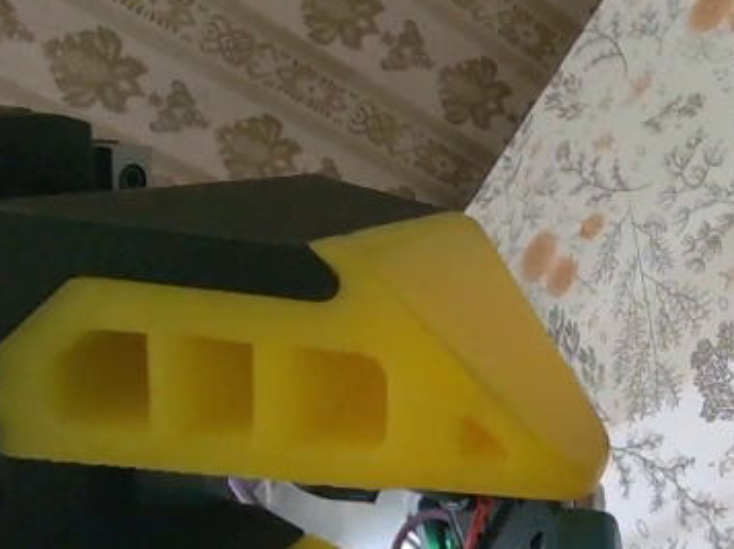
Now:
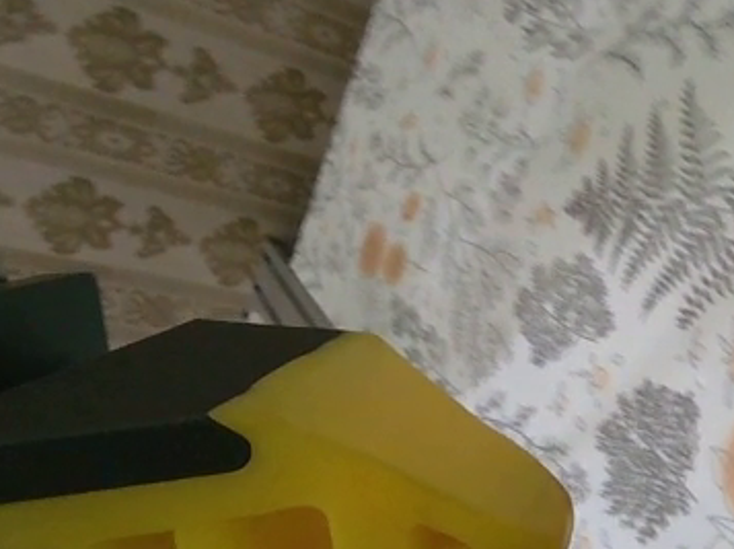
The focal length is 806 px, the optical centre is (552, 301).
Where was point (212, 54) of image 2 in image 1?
[420, 29]
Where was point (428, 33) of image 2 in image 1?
[644, 63]
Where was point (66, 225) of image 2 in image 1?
[247, 157]
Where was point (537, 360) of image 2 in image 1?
[707, 415]
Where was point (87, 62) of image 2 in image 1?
[308, 12]
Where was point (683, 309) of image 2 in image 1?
out of view
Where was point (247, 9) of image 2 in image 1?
out of view
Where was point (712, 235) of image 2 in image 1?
out of view
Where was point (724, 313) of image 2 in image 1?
out of view
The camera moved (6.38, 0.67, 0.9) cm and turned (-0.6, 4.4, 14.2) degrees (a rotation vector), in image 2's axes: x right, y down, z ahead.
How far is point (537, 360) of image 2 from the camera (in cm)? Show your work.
Match in image 1: (707, 415)
Lens distortion: small
Without the rotation = (707, 415) rotated by (0.6, -4.4, -14.2) degrees = (666, 372)
Disparity in x = 666 - 537 = 129 px
Pixels from centre = 666 - 552 = 114 px
Depth = (focal length × move right - pixels from centre × move ahead) / disparity = (806 × 6.38 - 114 × 0.9) / 129 = (5142.28 - 102.6) / 129 = 5039.68 / 129 = 39.1 cm
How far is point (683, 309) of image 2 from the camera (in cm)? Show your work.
Match in image 1: out of view, so can't triangulate
Depth ≈ 32.0 cm
